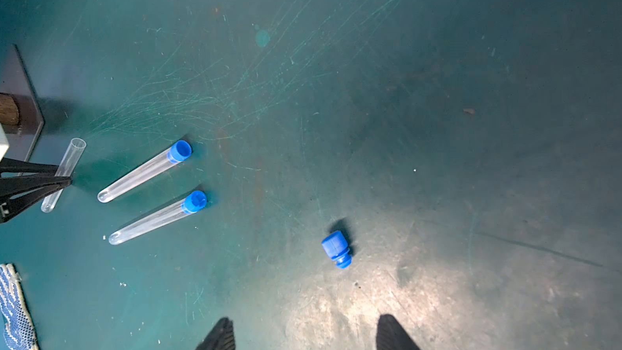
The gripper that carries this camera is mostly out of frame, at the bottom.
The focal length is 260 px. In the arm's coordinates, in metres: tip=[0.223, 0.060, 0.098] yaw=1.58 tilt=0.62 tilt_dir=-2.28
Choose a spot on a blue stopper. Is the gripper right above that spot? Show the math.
Blue stopper: at (334, 243)
Going straight down, the gripper lands at: (365, 257)
Error right in the picture ≈ -0.017 m
Error up in the picture ≈ 0.010 m
Picture right, in the arm's axes = (cos(yaw), sin(yaw)) = (cos(1.58), sin(1.58)) = (-0.009, 1.000)
Picture up, in the arm's axes = (-sin(yaw), cos(yaw)) = (-1.000, -0.009)
Move = error right × picture right + error up × picture up = -0.017 × (-0.009, 1.000) + 0.010 × (-1.000, -0.009) = (-0.010, -0.017) m
Goal = tip + move = (0.223, 0.060) + (-0.010, -0.017) = (0.213, 0.043) m
Distance to move = √((-0.010)² + (-0.017)²) = 0.01972 m
Lined up (within 0.02 m)? 0.01972 < 0.02, so yes
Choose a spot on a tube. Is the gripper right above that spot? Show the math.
Tube: at (77, 145)
Going straight down, the gripper lands at: (365, 257)
Error right in the picture ≈ -0.371 m
Error up in the picture ≈ 0.078 m
Picture right, in the arm's axes = (cos(yaw), sin(yaw)) = (cos(1.58), sin(1.58)) = (-0.009, 1.000)
Picture up, in the arm's axes = (-sin(yaw), cos(yaw)) = (-1.000, -0.009)
Move = error right × picture right + error up × picture up = -0.371 × (-0.009, 1.000) + 0.078 × (-1.000, -0.009) = (-0.075, -0.372) m
Goal = tip + move = (0.223, 0.060) + (-0.075, -0.372) = (0.148, -0.312) m
Distance to move = √((-0.075)² + (-0.372)²) = 0.379 m
Lined up (within 0.02 m)? 0.379 ≥ 0.02, so no
